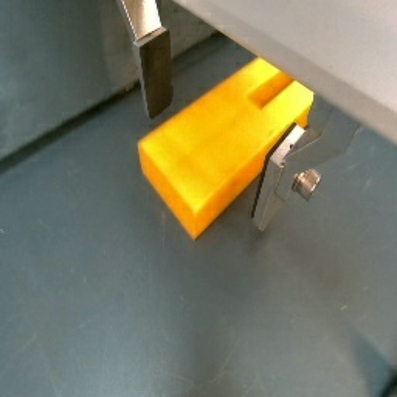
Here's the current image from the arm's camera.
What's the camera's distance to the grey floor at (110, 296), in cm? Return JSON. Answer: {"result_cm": 12.1}
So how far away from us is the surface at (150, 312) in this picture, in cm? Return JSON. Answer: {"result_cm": 11.8}
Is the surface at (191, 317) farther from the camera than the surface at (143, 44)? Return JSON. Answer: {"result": false}
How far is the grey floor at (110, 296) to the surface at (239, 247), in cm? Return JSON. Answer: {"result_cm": 7.0}
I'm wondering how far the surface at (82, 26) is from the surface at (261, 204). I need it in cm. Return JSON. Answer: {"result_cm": 15.4}
